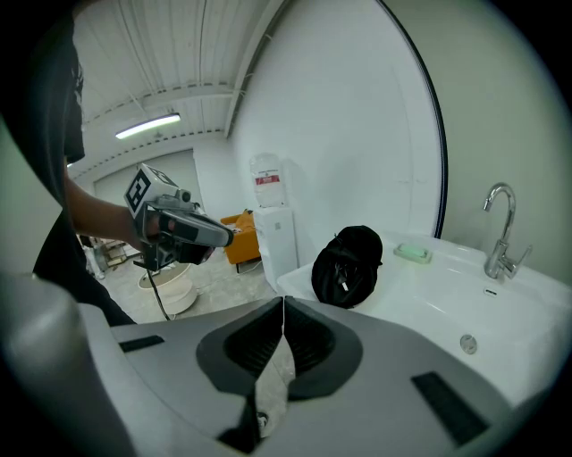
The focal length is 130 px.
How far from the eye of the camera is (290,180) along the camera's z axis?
112.8 centimetres

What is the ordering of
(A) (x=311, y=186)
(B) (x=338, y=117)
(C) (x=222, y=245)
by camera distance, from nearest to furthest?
(C) (x=222, y=245) → (B) (x=338, y=117) → (A) (x=311, y=186)

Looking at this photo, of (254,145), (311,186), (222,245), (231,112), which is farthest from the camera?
(231,112)

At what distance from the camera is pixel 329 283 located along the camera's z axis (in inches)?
11.61

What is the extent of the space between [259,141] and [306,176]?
102.6 cm

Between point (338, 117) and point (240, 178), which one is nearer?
point (338, 117)

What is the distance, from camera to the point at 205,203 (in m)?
3.232

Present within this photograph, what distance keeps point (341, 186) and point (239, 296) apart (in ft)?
4.562

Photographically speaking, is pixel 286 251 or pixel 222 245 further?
pixel 286 251

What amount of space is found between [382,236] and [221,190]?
369.7 cm

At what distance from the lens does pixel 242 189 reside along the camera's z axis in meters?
3.004

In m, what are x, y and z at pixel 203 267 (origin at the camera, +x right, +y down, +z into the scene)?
(-1.339, 0.609, 1.967)

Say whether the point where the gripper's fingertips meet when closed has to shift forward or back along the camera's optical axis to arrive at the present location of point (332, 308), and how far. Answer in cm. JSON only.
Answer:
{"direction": "back", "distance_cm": 2.6}

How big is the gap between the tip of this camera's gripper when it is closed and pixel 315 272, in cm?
25.9

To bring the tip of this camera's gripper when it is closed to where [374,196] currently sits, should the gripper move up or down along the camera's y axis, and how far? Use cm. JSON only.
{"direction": "up", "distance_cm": 20.3}

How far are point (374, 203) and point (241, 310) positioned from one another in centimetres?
65.7

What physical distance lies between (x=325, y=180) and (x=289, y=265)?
869 mm

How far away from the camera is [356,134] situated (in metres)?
0.515

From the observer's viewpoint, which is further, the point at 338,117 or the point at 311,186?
the point at 311,186

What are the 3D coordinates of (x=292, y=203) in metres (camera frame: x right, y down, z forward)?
(0.064, -0.241, 1.189)

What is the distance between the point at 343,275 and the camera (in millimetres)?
282

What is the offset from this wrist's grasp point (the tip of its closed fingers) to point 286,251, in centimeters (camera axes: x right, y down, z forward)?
(1.5, 14.7, 114.8)

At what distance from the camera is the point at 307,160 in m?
0.875

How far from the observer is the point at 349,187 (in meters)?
0.645

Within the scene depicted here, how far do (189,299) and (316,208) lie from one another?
1523 millimetres

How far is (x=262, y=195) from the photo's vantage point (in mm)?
1120

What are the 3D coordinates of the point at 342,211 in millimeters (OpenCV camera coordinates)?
(324, -108, 729)
